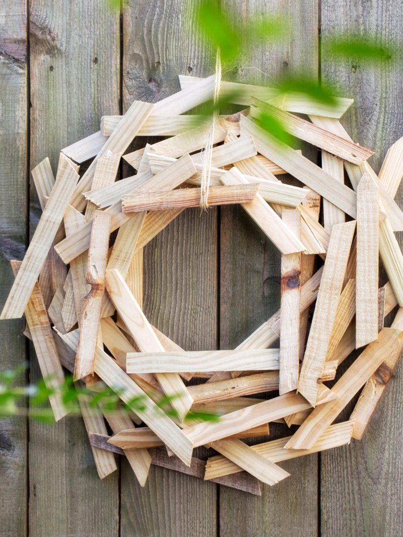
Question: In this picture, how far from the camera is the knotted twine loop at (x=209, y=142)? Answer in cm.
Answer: It's 90.6cm away.

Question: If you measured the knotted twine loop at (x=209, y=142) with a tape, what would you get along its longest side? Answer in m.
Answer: About 0.195m.

